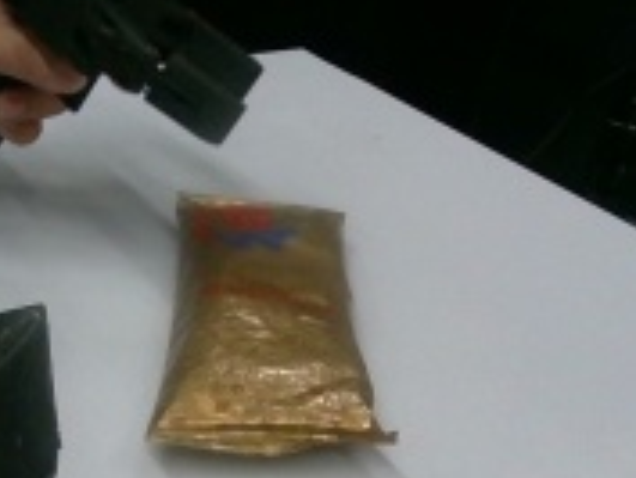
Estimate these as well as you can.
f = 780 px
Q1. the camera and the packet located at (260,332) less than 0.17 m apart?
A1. No.

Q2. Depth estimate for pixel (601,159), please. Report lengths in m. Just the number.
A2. 1.859

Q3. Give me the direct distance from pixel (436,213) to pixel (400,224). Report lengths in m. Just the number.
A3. 0.035

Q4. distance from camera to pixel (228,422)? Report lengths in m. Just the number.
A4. 0.294

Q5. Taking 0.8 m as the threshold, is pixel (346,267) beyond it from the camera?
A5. No.

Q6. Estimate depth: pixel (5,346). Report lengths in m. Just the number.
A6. 0.081

